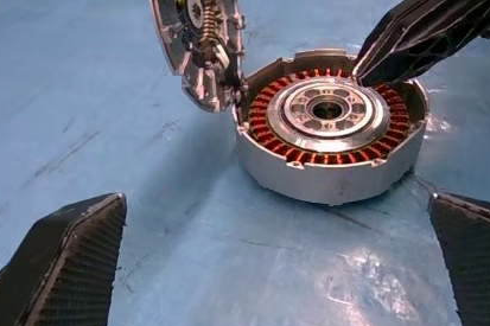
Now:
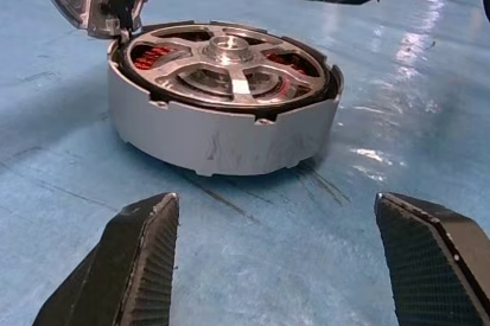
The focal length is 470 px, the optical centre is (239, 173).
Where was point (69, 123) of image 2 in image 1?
[209, 173]
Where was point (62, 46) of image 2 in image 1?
[165, 89]
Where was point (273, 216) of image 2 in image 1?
[392, 226]
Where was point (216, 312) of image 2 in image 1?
[377, 316]
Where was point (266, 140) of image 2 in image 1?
[380, 172]
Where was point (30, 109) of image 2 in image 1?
[174, 166]
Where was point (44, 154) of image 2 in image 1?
[205, 208]
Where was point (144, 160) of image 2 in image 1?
[279, 195]
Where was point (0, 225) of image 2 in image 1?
[207, 279]
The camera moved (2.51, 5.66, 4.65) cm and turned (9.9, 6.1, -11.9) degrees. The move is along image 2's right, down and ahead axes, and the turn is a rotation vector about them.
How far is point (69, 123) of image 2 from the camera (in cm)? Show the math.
Match in image 1: (209, 173)
Lens distortion: small
Without the rotation = (209, 173) rotated by (-9.9, -6.1, 11.9) degrees = (150, 243)
Shift in y = 243 - 123 = 120 px
Pixels from centre = 243 - 173 = 70 px
Depth = (focal length * move down - pixels from centre * move ahead) / shift = (470 * 5.66 - 70 * 4.65) / 120 = (2660.2 - 325.5) / 120 = 2334.7 / 120 = 19.5 cm
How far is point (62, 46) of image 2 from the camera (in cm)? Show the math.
Match in image 1: (165, 89)
Lens distortion: small
Without the rotation = (165, 89) rotated by (-9.9, -6.1, 11.9) degrees = (126, 151)
Shift in y = 151 - 46 = 105 px
Pixels from centre = 151 - 173 = -22 px
Depth = (focal length * move down - pixels from centre * move ahead) / shift = (470 * 5.66 - (-22) * 4.65) / 105 = (2660.2 - (-102.3)) / 105 = 2762.5 / 105 = 26.3 cm
